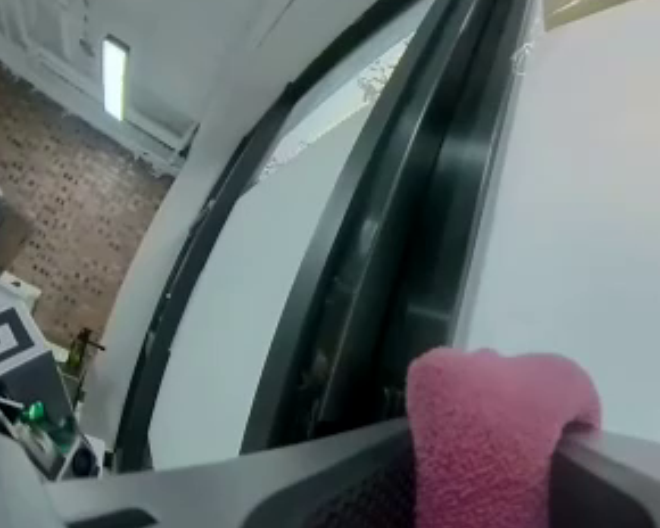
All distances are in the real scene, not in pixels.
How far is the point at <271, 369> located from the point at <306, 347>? 4.7 cm
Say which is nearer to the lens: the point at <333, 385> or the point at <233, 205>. The point at <333, 385>
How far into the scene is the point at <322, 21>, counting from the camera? 163.5 cm
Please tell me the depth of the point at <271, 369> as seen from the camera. 32.4 cm
